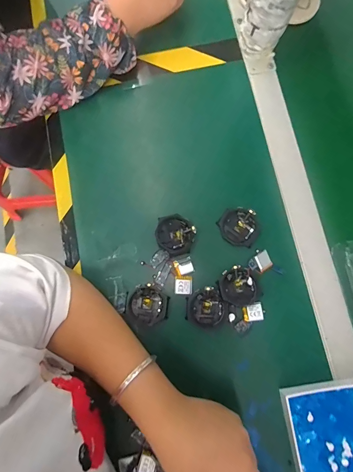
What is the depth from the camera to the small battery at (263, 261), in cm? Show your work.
Edge pixels: (258, 252), (267, 270)
True span across the line of sight ≈ 2.5 cm
Span in pixels = √((267 − 258)² + (270 − 252)²) = 20 px
Focal length ≈ 300 px
Depth = focal length × true span ÷ span in pixels = 300 × 2.5 ÷ 20 = 37.5 cm
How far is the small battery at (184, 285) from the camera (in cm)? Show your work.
Edge pixels: (186, 276), (186, 295)
True span across the line of sight ≈ 2.4 cm
Span in pixels = 295 − 276 = 19 px
Depth = focal length × true span ÷ span in pixels = 300 × 2.4 ÷ 19 = 37.9 cm
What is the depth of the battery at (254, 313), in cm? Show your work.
Edge pixels: (242, 312), (263, 312)
True span across the line of sight ≈ 2.6 cm
Span in pixels = 263 − 242 = 21 px
Depth = focal length × true span ÷ span in pixels = 300 × 2.6 ÷ 21 = 37.1 cm
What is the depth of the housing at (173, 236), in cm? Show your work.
Edge pixels: (175, 214), (175, 257)
True span across the line of sight ≈ 5.7 cm
Span in pixels = 257 − 214 = 43 px
Depth = focal length × true span ÷ span in pixels = 300 × 5.7 ÷ 43 = 39.8 cm
